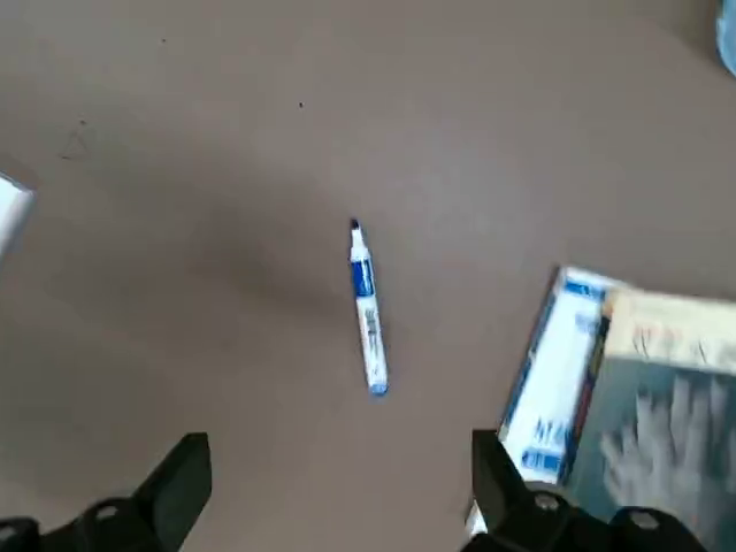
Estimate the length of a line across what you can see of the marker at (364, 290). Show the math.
Physical size ≈ 13.6 cm
Edge pixels: (354, 218), (379, 395)
Size in pixels = √((379 − 354)² + (395 − 218)²) = 179 px
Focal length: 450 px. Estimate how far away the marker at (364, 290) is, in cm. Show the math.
Depth = focal length × physical size / size in pixels = 450 × 13.6 / 179 = 34.2 cm
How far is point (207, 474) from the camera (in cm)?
13.8
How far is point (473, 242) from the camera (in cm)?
33.9
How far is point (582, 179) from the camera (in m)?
0.334
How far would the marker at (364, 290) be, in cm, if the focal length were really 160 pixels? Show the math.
Depth = focal length × physical size / size in pixels = 160 × 13.6 / 179 = 12.2 cm
